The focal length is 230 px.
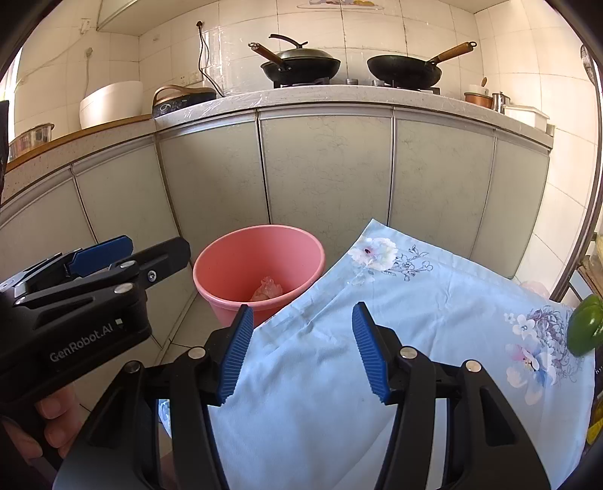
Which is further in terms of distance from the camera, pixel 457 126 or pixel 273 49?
pixel 273 49

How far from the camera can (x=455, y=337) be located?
22.4cm

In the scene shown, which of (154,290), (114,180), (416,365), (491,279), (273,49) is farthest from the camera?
(273,49)

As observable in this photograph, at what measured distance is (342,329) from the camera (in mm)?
261

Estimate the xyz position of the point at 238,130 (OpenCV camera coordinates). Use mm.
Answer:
(-191, -354, 612)

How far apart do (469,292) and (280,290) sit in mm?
380

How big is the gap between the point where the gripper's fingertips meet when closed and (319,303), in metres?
0.168

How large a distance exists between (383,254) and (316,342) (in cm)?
20.0

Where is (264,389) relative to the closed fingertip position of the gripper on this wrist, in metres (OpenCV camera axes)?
(-0.039, 0.103, 0.067)

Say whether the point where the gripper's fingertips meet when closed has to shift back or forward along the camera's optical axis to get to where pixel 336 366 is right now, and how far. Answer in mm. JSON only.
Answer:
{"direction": "forward", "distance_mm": 91}

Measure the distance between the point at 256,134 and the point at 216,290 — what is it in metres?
0.463

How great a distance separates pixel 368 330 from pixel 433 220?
761mm

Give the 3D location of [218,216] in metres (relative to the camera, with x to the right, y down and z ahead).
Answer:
(-0.295, -0.112, 0.778)

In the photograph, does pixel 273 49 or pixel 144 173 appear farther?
pixel 273 49

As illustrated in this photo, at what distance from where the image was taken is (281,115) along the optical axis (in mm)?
583

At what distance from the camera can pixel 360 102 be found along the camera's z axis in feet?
1.772

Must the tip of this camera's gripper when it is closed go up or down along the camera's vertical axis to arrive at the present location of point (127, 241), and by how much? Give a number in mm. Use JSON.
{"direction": "up", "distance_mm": 42}

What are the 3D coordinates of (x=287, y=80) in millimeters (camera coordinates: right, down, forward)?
(-56, -632, 708)

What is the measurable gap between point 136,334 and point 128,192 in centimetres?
68.6

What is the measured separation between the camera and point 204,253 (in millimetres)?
399

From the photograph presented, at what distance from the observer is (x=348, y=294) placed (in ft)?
1.001

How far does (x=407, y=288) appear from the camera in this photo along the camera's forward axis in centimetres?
30.6

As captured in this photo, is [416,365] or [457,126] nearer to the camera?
[416,365]

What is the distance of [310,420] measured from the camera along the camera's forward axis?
0.170 meters

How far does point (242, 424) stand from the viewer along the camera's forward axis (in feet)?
0.541

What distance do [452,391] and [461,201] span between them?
2.651ft

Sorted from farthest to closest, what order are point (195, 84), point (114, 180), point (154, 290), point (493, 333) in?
point (195, 84), point (154, 290), point (114, 180), point (493, 333)
